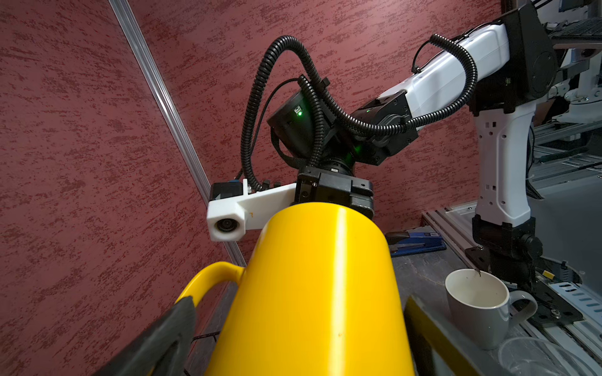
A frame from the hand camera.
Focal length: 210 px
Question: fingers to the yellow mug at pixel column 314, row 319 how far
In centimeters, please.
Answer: approx 2.9 centimeters

